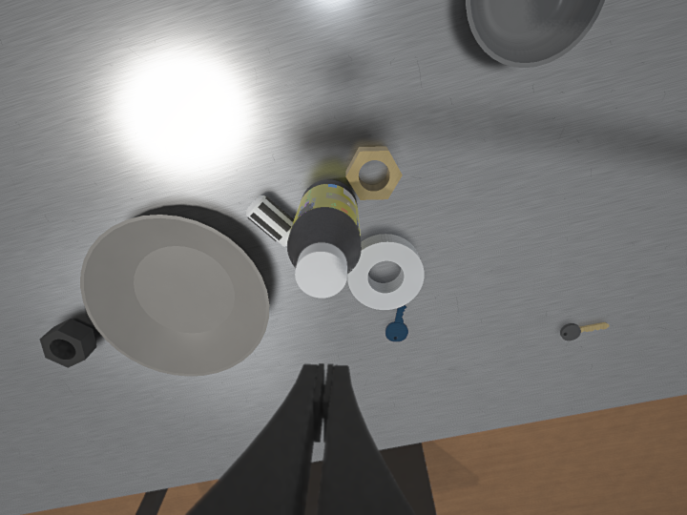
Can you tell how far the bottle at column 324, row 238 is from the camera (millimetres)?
242mm
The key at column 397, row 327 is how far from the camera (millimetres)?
395mm
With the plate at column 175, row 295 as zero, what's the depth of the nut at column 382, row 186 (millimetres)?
-54mm
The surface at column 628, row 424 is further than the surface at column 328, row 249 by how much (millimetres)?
1490mm
